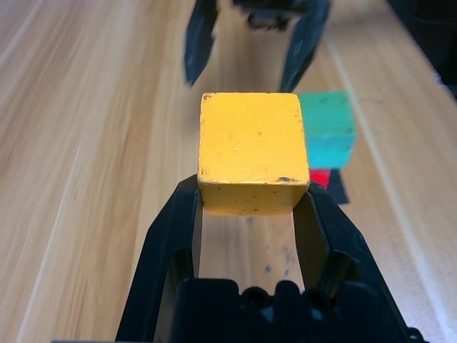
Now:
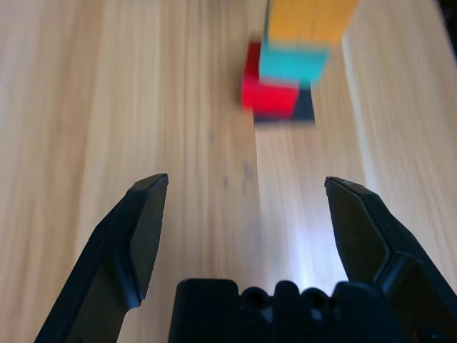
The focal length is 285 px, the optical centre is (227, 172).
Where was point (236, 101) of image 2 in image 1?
hidden
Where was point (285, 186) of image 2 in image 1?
hidden
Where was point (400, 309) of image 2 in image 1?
on the gripper
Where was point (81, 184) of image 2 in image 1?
hidden
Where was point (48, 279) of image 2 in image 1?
out of view
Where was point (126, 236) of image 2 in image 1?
on the gripper
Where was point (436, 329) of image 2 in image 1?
on the gripper
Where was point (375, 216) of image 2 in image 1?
on the gripper
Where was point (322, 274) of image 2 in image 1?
out of view
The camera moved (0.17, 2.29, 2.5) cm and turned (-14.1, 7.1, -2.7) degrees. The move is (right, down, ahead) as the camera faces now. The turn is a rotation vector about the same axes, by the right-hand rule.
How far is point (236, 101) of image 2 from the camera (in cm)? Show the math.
Same point in image 1: hidden, so can't triangulate
Depth by eye ≈ 23.3 cm
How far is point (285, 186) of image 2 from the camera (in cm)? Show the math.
Same point in image 1: hidden, so can't triangulate
Depth by eye ≈ 20.7 cm
